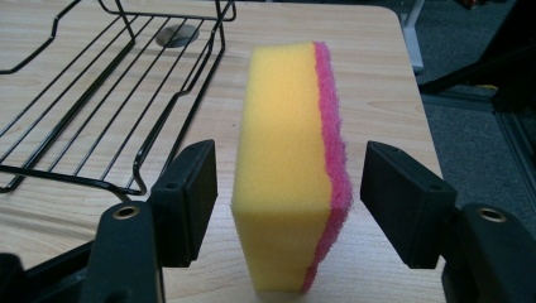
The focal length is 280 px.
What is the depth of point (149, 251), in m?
0.054
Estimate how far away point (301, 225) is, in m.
0.070
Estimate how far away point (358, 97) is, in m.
0.241
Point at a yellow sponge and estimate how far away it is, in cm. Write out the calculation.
Pixel: (282, 166)
Edge pixels: (237, 167), (345, 167)
Span in the image = 345 - 237 = 108 px
Real span: about 2.8 cm
Depth = focal length * real span / span in the image = 280 * 2.8 / 108 = 7.3 cm
